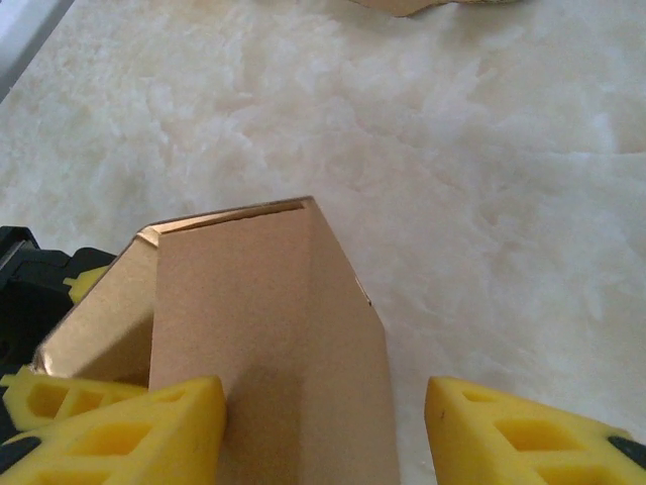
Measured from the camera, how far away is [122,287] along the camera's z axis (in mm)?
121

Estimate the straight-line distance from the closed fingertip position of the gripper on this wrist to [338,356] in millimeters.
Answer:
22

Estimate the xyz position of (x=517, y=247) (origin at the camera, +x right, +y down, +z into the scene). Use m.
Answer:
(0.108, 0.000, 0.219)

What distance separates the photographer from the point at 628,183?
0.207m

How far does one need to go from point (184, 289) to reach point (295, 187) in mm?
190

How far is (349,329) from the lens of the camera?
0.435 feet

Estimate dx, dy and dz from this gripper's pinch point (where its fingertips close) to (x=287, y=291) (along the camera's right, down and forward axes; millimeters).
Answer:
(-9, -25, 1)

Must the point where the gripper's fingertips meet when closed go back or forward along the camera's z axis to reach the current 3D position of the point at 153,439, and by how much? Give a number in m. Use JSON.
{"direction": "back", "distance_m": 0.029}

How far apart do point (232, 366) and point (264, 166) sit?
22.9cm

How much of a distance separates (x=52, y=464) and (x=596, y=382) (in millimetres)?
219

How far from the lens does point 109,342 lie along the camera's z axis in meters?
0.127

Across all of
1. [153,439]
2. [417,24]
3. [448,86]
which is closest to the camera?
[153,439]

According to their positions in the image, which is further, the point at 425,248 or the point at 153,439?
the point at 425,248

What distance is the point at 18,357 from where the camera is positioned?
15.4 centimetres

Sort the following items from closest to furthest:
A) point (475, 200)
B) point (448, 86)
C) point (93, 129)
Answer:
point (475, 200) < point (448, 86) < point (93, 129)

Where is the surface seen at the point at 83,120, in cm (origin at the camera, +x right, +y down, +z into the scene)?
(-25.2, -13.2, 41.3)

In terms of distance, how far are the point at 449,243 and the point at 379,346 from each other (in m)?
0.080

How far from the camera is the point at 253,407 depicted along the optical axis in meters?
0.089

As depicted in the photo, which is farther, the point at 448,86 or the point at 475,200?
the point at 448,86

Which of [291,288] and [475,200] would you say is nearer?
[291,288]

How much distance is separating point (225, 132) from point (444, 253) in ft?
0.670

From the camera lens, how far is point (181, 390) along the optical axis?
0.082 meters

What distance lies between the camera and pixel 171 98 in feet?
1.207

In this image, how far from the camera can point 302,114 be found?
302 millimetres

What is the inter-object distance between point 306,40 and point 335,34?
0.026 meters

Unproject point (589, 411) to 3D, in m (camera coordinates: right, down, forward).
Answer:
(0.127, 0.079, 0.187)

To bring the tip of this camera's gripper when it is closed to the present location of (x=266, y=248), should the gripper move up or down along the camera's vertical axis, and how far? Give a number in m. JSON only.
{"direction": "up", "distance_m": 0.035}
